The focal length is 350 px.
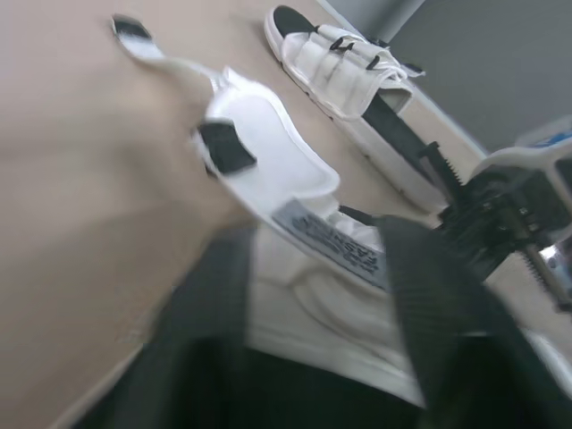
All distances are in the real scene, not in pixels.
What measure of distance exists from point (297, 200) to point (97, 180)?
8.8 centimetres

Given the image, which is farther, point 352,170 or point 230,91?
point 352,170

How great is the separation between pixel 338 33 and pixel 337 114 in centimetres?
7.7

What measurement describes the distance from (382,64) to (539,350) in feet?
1.009

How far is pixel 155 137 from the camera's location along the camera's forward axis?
18.9 cm

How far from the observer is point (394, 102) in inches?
15.14

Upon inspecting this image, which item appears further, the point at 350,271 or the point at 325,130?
the point at 325,130

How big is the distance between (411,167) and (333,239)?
0.781ft

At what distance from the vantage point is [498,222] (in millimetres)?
193

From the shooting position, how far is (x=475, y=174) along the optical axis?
0.221m

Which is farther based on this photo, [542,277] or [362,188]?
[362,188]

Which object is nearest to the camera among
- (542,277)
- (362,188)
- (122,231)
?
(122,231)

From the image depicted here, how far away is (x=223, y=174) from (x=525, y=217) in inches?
6.37

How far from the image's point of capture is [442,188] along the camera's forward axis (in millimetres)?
215

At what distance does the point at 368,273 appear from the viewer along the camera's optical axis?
0.103 metres

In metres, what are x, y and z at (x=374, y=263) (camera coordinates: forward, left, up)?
(0.106, -0.026, -0.015)

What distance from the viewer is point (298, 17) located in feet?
1.224

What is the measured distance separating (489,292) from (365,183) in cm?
23.6

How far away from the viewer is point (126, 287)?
0.131 m

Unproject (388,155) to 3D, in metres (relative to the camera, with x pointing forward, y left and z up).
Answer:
(0.324, -0.093, 0.054)

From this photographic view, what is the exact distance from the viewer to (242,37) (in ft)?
1.120

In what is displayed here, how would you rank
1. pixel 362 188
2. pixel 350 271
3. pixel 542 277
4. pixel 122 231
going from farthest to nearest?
pixel 362 188, pixel 542 277, pixel 122 231, pixel 350 271

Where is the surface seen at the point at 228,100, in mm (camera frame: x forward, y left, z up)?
(156, 26, 50)
